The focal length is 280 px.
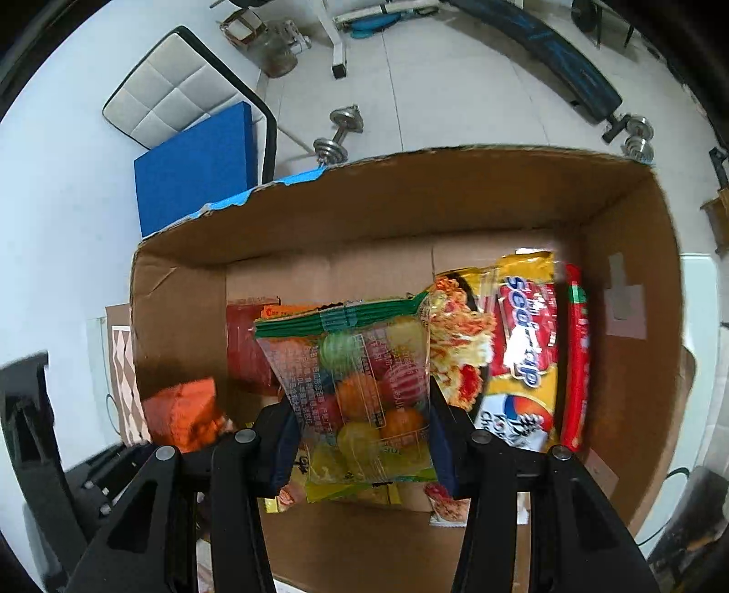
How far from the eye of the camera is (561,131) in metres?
0.733

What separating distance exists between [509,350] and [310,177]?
0.456 feet

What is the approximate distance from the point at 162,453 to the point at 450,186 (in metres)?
0.155

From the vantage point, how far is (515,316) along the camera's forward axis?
148 mm

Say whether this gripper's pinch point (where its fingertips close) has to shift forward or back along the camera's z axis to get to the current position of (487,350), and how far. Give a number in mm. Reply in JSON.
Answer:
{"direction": "forward", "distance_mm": 23}

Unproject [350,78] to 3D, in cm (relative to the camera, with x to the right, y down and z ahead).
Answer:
(-6.0, -110.9, 101.5)

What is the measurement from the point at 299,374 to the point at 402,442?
0.048 meters

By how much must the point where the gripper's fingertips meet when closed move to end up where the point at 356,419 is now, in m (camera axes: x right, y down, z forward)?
(-0.004, 0.004, -0.030)

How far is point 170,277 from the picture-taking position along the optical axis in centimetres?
20.0

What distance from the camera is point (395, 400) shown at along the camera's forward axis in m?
0.098

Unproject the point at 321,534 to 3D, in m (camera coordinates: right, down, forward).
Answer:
(-0.034, 0.187, 0.178)

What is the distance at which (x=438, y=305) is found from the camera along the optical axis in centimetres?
16.8

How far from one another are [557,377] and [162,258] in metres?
0.300

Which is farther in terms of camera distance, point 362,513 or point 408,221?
point 362,513

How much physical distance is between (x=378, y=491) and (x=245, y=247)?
0.770 feet

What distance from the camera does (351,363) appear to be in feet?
0.328

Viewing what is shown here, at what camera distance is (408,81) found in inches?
36.57

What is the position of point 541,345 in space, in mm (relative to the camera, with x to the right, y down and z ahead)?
(104, 21, 140)

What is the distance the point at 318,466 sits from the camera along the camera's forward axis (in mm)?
106

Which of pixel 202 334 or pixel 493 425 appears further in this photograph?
pixel 202 334

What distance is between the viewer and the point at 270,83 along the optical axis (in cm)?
116.6

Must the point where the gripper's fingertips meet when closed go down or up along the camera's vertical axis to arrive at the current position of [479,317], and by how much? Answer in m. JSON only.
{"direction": "up", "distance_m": 0.031}

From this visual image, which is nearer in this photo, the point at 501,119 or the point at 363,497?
the point at 363,497

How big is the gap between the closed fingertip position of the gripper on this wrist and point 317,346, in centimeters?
3.9

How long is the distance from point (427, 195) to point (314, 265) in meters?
0.123

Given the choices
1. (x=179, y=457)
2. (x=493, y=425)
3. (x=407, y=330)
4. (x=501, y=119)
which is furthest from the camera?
(x=501, y=119)

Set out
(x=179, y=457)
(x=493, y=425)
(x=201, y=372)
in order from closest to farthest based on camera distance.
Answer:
(x=179, y=457) < (x=493, y=425) < (x=201, y=372)
